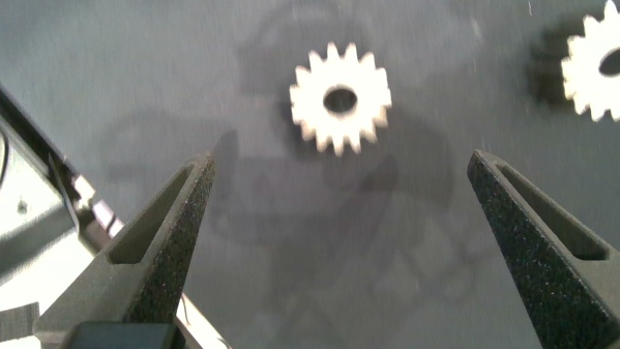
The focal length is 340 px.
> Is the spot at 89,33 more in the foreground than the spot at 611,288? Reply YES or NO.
NO
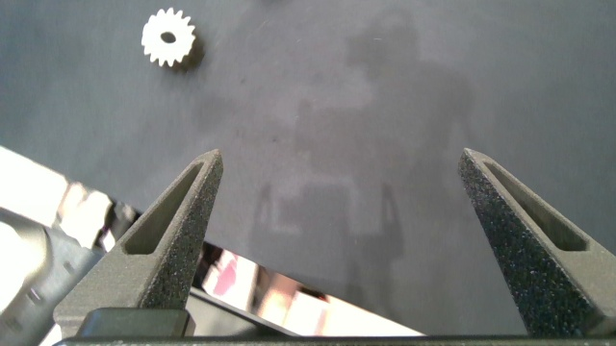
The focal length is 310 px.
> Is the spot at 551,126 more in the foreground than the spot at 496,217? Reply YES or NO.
NO
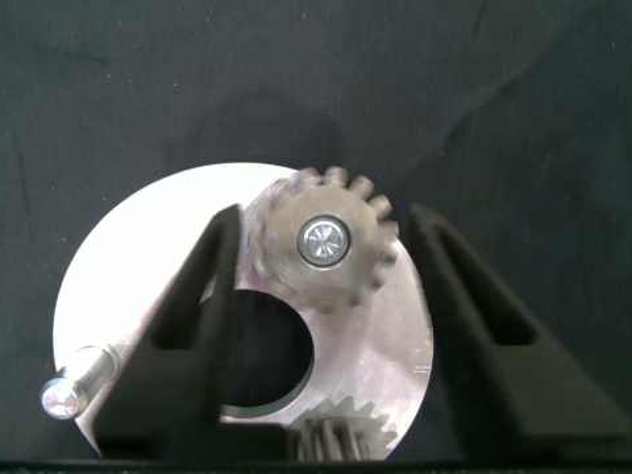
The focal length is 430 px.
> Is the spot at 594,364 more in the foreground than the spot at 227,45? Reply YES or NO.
NO
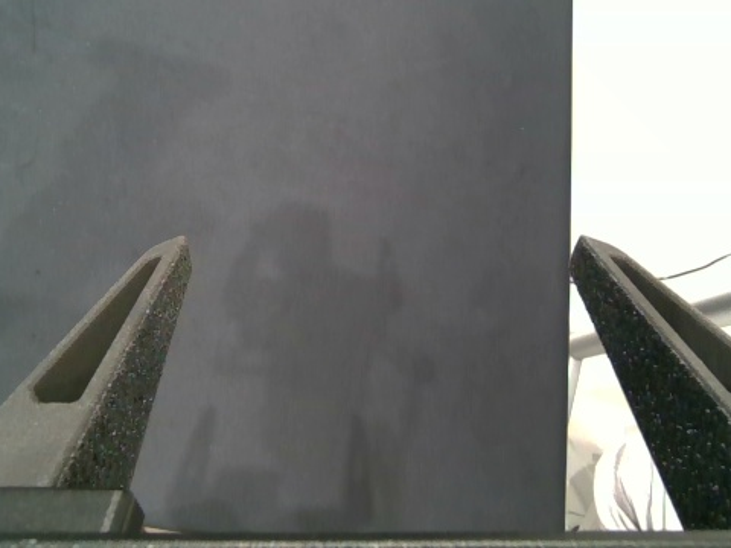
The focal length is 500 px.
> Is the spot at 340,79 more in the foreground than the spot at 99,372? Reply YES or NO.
NO
